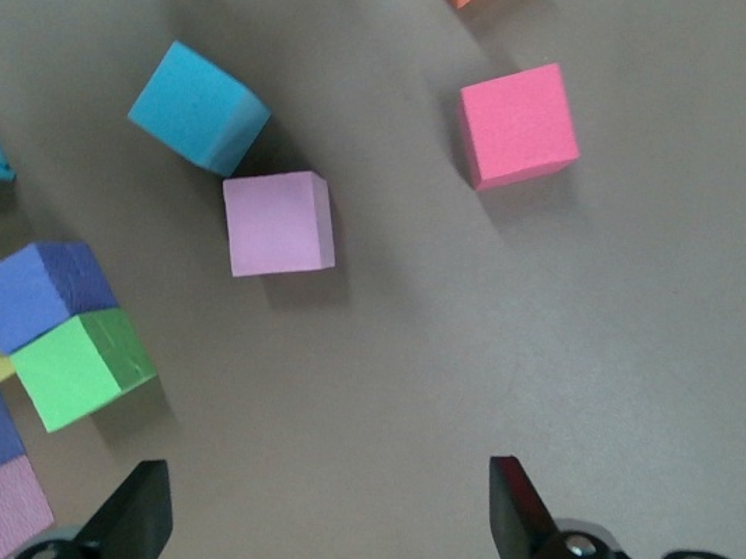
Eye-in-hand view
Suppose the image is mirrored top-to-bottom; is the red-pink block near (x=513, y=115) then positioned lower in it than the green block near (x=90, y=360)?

Yes

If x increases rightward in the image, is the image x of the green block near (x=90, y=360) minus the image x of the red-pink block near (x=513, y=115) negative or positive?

Negative

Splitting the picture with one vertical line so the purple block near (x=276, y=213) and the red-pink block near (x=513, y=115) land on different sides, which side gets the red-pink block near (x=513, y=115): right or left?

Right

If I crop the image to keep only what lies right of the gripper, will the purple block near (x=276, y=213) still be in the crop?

No

